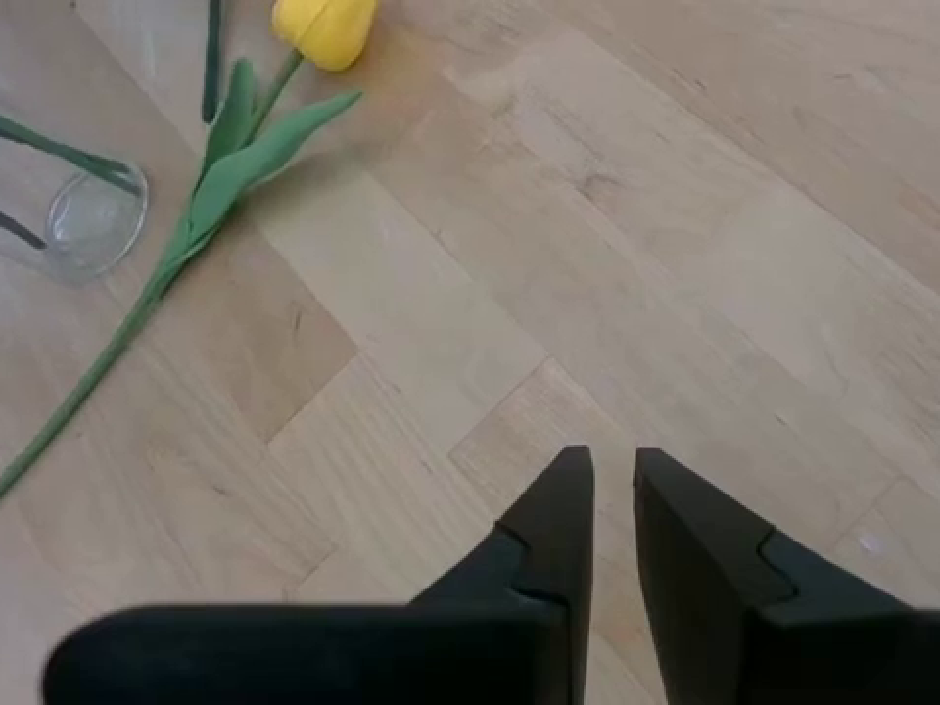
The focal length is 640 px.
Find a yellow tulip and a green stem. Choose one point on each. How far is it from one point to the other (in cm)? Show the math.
Yellow tulip: pixel (326, 32), depth ≈ 23.8 cm
Green stem: pixel (290, 61), depth ≈ 25.7 cm
Offset across the image ≈ 2.2 cm
Depth offset = 25.7 − 23.8 = 1.9 cm
Straight-line distance = √(offset across the image² + depth offset²) = √(2.2² + 1.9²) = 2.9 cm
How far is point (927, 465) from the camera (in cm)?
17.8
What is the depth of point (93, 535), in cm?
23.2
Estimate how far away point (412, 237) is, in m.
0.234
